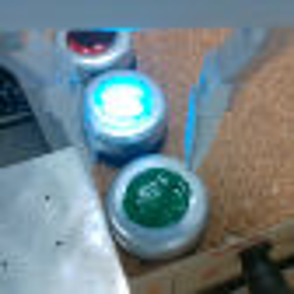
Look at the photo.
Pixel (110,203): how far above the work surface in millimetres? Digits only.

34

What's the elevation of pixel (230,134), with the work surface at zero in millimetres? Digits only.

0

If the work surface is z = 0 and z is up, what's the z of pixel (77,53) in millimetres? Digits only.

34

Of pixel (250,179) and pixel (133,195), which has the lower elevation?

pixel (250,179)

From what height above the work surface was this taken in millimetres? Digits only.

256

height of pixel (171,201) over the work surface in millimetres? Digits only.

39

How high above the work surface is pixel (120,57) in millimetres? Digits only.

31

